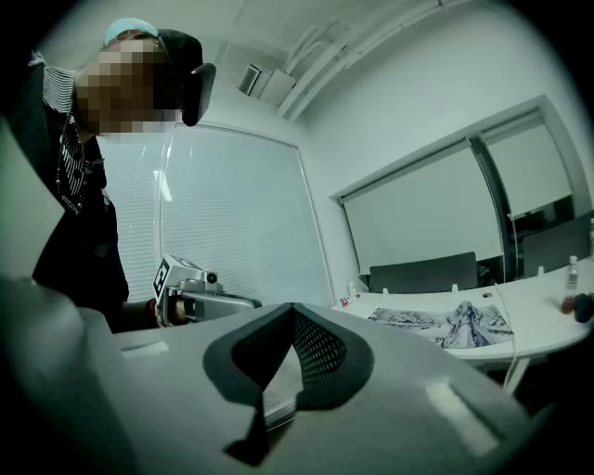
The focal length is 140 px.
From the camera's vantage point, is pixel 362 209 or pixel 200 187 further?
pixel 362 209

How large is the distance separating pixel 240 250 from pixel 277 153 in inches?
34.56

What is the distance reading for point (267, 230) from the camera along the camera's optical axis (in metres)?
0.923

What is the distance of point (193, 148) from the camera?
2.352 feet

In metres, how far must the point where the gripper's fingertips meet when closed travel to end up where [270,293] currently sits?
0.813

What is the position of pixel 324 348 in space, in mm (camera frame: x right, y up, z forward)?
(16, -66, 68)

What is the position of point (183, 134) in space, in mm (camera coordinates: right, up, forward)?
(-782, 702, 681)

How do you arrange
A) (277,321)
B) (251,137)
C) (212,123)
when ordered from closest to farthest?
(277,321) < (212,123) < (251,137)

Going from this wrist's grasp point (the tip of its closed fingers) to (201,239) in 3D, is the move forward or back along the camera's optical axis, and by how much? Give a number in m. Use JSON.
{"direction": "forward", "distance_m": 0.578}

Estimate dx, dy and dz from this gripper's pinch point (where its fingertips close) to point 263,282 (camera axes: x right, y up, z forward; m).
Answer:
(-0.199, -0.234, 0.724)

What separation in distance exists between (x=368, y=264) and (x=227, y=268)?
119.3cm

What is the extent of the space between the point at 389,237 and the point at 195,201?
143.2cm

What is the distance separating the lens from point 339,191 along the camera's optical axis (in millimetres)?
1255

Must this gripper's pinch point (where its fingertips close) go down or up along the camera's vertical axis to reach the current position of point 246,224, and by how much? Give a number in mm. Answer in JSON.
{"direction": "up", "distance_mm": 124}

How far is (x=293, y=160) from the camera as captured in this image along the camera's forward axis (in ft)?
3.967

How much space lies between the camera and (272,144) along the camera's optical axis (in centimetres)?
110.2

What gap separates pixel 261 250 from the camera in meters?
0.869

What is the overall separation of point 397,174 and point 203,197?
4.575 feet

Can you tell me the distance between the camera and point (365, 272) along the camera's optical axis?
1.273 meters

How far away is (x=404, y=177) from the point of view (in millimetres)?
888

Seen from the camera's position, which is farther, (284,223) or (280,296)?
(284,223)

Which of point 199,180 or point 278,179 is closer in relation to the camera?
point 199,180

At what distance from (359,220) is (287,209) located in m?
0.705

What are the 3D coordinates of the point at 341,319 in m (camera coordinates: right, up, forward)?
(0.029, -0.054, 0.080)

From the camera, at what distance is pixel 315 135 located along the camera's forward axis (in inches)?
53.76

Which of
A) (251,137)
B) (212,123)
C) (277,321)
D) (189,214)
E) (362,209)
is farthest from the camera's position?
(362,209)

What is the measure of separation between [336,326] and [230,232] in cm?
82.6
